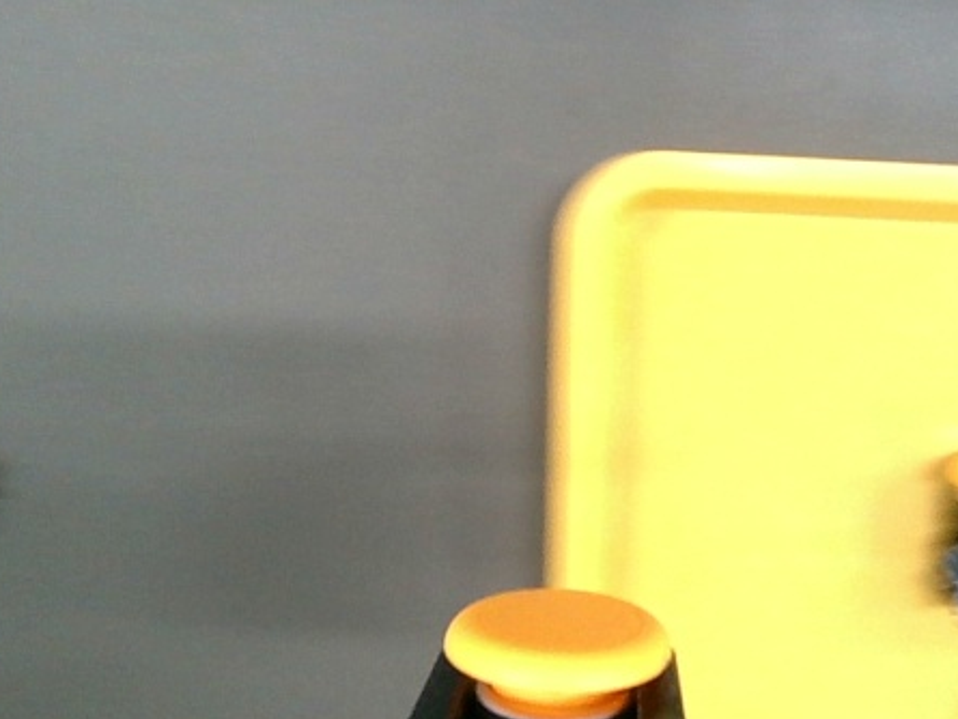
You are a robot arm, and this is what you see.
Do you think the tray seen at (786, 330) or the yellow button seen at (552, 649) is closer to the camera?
the yellow button
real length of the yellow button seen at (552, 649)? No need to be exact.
0.04 m
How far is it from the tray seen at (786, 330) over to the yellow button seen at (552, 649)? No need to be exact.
0.27 m
